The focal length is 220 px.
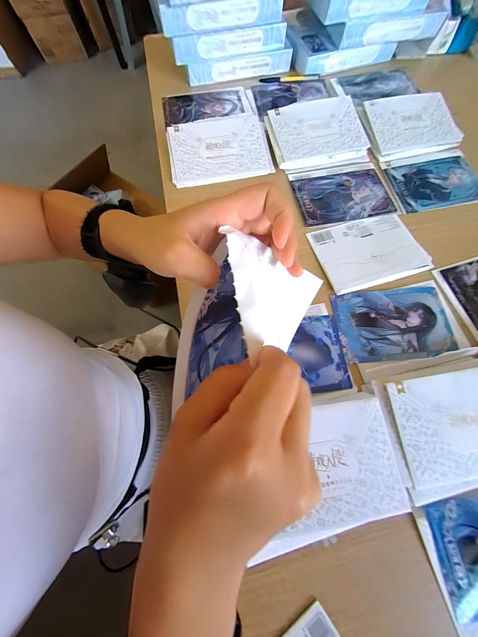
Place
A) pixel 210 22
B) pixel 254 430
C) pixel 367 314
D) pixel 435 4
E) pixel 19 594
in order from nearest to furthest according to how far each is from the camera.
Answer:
pixel 254 430, pixel 19 594, pixel 367 314, pixel 210 22, pixel 435 4

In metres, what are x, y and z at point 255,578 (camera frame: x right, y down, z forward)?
(0.018, 0.290, 0.250)

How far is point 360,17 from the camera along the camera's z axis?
0.48 metres

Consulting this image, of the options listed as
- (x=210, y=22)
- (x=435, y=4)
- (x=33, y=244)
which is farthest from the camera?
(x=435, y=4)

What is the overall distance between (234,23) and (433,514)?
877mm

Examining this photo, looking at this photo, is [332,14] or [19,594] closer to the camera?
[19,594]

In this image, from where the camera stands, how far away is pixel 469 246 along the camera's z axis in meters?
0.39

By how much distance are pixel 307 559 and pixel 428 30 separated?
1.05 m

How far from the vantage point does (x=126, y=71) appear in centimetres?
170.8

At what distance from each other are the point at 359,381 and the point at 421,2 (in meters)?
0.83

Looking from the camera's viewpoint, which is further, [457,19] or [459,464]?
[457,19]

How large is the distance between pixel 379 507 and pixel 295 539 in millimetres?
102

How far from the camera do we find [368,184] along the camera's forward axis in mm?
431

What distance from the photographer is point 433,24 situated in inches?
20.25

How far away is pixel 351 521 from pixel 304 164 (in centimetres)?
56.2

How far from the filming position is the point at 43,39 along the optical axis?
1.60 m

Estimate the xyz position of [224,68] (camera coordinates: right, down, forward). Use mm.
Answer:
(-32, -566, 510)

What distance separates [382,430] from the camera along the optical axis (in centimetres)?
28.2

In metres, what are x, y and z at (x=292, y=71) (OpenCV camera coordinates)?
(0.128, -0.587, 0.535)

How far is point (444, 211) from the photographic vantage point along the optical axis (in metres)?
0.42

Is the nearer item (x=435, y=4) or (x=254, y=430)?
(x=254, y=430)

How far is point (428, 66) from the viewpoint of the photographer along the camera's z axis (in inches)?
23.76

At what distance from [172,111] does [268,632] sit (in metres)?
0.83
